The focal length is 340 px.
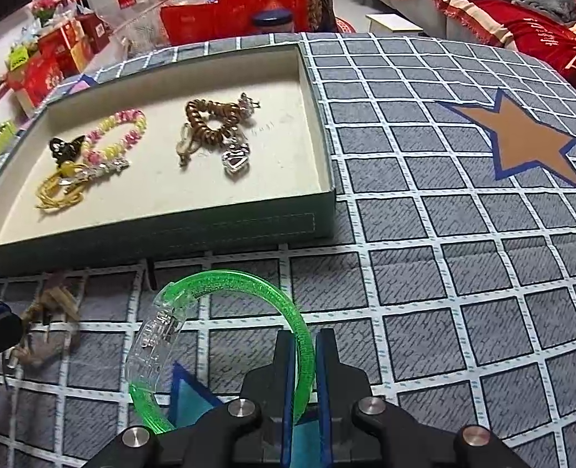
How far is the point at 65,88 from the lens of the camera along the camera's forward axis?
40.2 cm

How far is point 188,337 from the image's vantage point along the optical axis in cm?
16.1

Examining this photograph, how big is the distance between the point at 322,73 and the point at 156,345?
0.294m

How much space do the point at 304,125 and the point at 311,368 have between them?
19.6 centimetres

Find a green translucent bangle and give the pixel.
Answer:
(223,282)

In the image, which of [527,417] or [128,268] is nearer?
[527,417]

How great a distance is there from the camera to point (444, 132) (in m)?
0.246

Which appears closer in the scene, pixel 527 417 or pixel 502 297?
pixel 527 417

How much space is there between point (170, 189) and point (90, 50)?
280.6cm

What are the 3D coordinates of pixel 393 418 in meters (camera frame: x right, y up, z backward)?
(0.024, -0.041, -0.066)

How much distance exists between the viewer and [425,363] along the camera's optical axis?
5.59 inches

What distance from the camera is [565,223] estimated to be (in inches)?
7.19

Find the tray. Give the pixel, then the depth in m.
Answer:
[145,232], 0.173 m

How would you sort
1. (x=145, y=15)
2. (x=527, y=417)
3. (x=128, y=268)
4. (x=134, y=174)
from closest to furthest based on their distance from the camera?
1. (x=527, y=417)
2. (x=128, y=268)
3. (x=134, y=174)
4. (x=145, y=15)

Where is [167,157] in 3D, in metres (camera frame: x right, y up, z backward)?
(-0.092, 0.059, -0.246)

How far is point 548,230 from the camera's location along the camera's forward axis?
7.10 inches

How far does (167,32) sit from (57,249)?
0.696m

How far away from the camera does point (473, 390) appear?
0.427 ft

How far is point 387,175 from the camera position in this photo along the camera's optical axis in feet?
0.719
